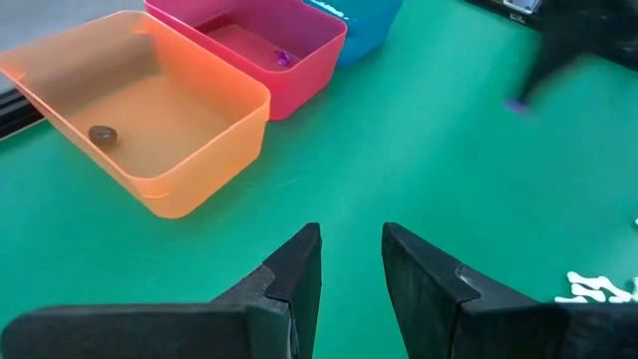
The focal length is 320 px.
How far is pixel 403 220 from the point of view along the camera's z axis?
0.966 feet

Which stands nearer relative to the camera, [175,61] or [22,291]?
[22,291]

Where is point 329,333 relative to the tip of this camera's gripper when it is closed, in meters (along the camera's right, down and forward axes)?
(-0.005, 0.088, 0.119)

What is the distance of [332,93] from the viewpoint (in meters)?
0.389

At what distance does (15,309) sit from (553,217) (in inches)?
17.71

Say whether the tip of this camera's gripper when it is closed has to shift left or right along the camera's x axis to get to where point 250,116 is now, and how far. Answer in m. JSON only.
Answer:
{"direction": "left", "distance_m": 0.065}

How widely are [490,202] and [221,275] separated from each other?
10.28 inches

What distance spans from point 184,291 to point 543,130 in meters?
0.441

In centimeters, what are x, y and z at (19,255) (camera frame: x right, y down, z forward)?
(-21.7, 5.3, 22.9)

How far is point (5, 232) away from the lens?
0.237 meters

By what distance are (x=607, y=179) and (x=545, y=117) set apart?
0.342 ft

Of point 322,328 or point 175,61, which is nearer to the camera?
point 322,328

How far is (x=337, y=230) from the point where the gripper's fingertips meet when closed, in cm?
17.2

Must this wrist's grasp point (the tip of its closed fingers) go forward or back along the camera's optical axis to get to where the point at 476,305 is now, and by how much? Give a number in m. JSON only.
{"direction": "back", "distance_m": 0.053}

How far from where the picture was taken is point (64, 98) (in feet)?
1.000

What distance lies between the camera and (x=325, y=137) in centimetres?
34.4

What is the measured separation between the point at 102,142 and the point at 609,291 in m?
0.468

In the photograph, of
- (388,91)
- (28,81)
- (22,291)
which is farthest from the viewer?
(388,91)

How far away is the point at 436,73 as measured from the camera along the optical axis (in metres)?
0.448

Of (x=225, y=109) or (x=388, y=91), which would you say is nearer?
(x=225, y=109)

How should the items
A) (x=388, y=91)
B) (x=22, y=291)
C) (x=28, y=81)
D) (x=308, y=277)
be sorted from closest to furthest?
(x=308, y=277) → (x=22, y=291) → (x=28, y=81) → (x=388, y=91)

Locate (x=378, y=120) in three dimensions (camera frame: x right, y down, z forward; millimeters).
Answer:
(65, -71, 372)

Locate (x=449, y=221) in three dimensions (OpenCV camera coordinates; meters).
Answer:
(0.119, 0.037, 0.301)

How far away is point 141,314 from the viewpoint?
0.117ft

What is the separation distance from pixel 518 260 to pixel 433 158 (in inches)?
5.01

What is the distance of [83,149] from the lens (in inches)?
10.60

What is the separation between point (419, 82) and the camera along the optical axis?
16.88 inches
